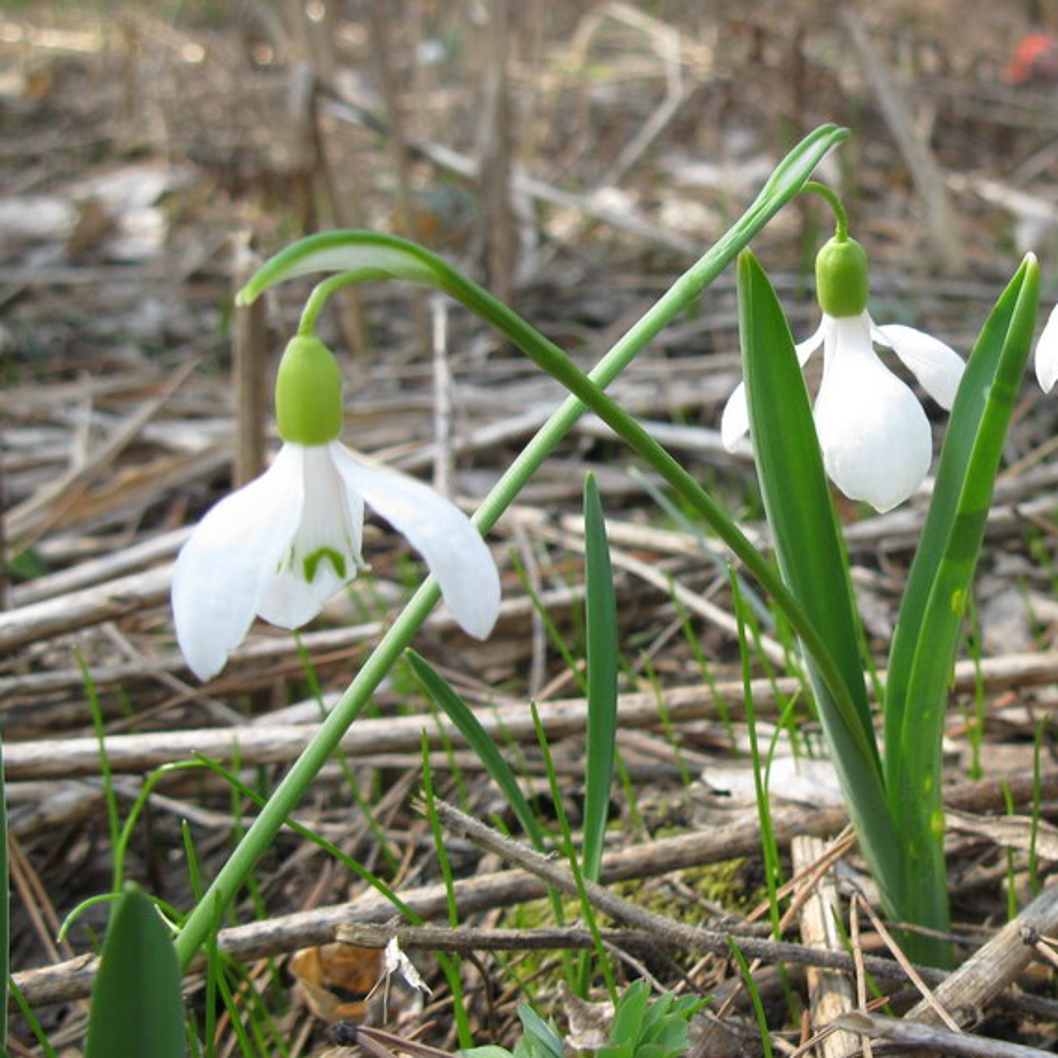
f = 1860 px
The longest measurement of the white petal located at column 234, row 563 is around 21 mm.
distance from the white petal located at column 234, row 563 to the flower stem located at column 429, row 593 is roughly 25 mm
